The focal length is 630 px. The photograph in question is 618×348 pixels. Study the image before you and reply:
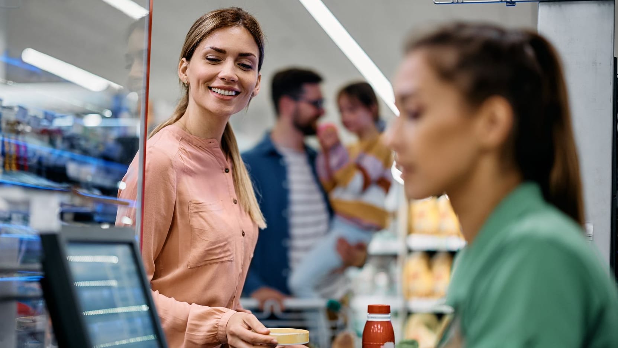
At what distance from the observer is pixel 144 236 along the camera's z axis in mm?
1592

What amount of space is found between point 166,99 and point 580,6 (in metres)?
5.86

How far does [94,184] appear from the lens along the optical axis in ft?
10.2

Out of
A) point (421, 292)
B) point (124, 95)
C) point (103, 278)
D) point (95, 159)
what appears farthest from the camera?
point (421, 292)

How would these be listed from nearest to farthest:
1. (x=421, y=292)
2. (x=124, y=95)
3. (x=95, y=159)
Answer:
(x=124, y=95)
(x=95, y=159)
(x=421, y=292)

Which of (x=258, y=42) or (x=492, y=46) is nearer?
(x=492, y=46)

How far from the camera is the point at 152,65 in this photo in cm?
729

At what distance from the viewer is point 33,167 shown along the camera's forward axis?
8.22 feet

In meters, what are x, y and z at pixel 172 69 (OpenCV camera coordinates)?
(-1.57, -1.21, 7.29)

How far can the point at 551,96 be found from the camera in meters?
0.72

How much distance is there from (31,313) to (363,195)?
5.25 meters

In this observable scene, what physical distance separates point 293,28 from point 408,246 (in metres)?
2.64

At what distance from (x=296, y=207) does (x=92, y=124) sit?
3.56 meters

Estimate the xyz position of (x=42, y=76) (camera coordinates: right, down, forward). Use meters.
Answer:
(-1.10, -0.40, 2.60)

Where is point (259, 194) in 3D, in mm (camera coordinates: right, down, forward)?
(-173, 72, 2221)

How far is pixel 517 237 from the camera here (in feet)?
2.11

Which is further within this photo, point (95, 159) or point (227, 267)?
point (95, 159)

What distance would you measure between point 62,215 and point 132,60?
0.77m

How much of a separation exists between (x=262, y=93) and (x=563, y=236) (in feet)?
25.1

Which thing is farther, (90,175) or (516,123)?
(90,175)

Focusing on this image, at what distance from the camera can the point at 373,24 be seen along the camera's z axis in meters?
6.48

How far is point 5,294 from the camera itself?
1.37 metres

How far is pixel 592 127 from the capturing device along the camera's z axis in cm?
256
